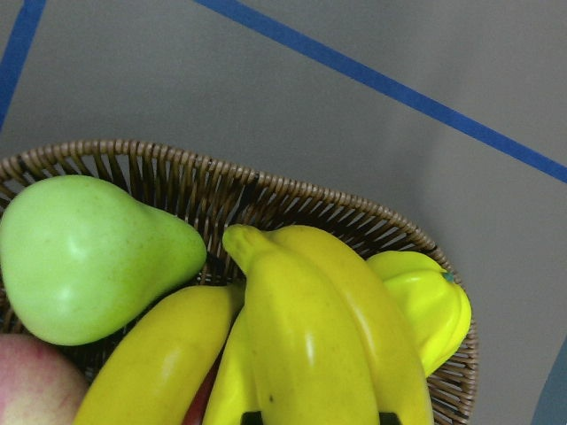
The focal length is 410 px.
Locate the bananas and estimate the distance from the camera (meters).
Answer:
(311, 336), 0.130 meters

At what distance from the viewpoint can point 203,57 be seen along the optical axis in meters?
0.225

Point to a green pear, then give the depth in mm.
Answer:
(89, 257), 153 mm

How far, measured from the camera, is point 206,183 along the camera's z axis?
0.205 meters

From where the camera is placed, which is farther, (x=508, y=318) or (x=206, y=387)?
(x=508, y=318)

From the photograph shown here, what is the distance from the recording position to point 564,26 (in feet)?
0.884

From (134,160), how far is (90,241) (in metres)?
0.048

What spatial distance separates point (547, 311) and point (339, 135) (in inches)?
8.32

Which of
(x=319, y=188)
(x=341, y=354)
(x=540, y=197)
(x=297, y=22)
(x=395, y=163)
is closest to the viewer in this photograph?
(x=341, y=354)

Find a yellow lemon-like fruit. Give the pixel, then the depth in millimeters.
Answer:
[429,305], 190 millimeters

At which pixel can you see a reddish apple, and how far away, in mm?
(22, 385), 161 mm

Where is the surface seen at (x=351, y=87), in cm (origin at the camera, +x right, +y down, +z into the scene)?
(4.1, -7.5, 24.6)

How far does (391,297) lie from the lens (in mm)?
162

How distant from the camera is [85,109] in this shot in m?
0.217

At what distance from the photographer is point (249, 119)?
0.236 m

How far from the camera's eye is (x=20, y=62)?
20.7cm

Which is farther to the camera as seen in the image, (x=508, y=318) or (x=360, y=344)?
(x=508, y=318)

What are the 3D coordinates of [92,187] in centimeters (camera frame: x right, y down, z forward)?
(-7.8, -1.0, 16.7)

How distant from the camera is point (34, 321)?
15.8 cm

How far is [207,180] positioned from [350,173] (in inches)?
3.75

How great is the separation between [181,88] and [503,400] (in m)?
0.320
